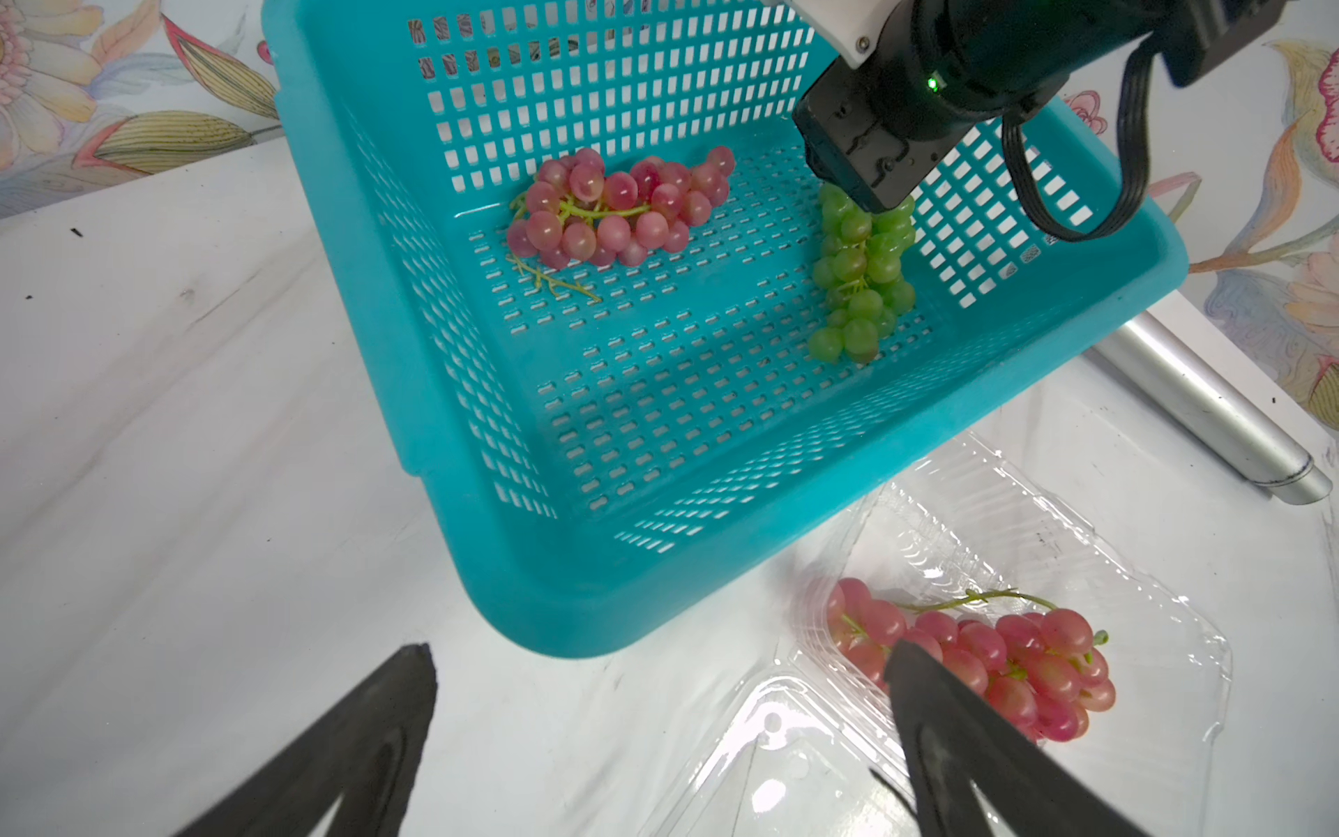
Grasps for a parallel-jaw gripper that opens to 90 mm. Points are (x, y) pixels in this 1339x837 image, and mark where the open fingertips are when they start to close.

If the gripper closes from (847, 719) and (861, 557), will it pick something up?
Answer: No

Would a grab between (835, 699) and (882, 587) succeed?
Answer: Yes

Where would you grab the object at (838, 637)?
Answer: [[822, 681], [883, 593]]

